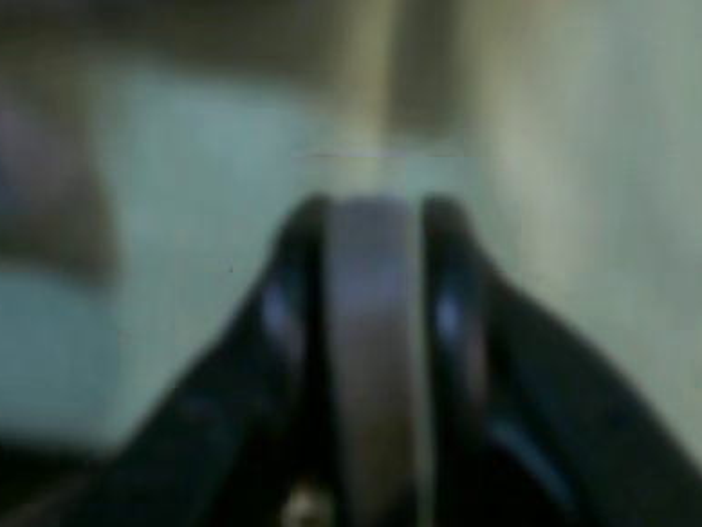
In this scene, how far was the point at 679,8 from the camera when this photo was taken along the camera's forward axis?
18.3 cm

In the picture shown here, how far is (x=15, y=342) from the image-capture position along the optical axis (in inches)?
7.55

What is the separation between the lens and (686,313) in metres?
0.184

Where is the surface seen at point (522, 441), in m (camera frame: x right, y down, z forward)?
(0.015, 0.015, 0.083)

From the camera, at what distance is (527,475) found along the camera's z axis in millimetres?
81

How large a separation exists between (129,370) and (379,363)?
0.108 meters

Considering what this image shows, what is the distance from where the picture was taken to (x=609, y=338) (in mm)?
186

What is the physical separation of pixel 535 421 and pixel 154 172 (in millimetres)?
124

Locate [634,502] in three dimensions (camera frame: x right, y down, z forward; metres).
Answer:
(0.021, 0.018, 0.070)

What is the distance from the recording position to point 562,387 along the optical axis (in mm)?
85

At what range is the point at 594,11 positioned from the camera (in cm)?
18.4

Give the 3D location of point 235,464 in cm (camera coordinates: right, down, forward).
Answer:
(-0.9, 1.6, 7.9)

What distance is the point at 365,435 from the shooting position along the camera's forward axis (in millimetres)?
94

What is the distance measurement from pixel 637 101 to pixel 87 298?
0.110m

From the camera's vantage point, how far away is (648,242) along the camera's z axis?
0.605ft
